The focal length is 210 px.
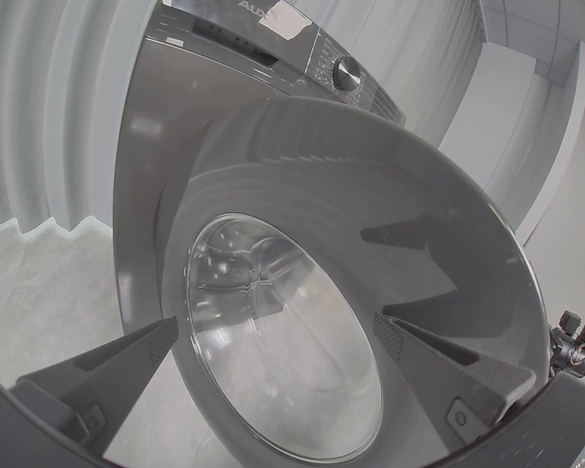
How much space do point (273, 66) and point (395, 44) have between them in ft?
4.15

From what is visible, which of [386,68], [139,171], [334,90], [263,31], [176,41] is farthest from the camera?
[386,68]

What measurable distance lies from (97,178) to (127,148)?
636 mm

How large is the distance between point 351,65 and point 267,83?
15.9 cm

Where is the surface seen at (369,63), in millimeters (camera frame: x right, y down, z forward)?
(445, -913, 891)

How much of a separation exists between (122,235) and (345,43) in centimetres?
115.1

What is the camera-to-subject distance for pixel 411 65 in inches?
41.41

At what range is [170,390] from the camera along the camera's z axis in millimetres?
439

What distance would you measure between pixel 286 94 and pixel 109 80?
63.4cm

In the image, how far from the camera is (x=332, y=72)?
0.28m

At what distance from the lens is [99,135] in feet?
1.58

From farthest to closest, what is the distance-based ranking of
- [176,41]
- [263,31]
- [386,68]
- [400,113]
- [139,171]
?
1. [386,68]
2. [400,113]
3. [139,171]
4. [263,31]
5. [176,41]

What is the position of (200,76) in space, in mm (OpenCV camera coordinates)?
(-111, -195, 199)

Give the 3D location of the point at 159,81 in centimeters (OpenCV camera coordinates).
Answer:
(-15.4, -18.0, 17.7)

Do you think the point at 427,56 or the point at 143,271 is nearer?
the point at 143,271

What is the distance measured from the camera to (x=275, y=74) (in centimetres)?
24.4

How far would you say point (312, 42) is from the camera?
0.773ft

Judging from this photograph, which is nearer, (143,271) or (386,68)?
(143,271)

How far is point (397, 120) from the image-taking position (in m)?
0.46

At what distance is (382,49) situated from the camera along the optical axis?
86.3 centimetres

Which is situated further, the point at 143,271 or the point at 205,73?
the point at 143,271

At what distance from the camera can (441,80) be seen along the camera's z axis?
1.33m

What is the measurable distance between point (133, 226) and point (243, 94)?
0.27m
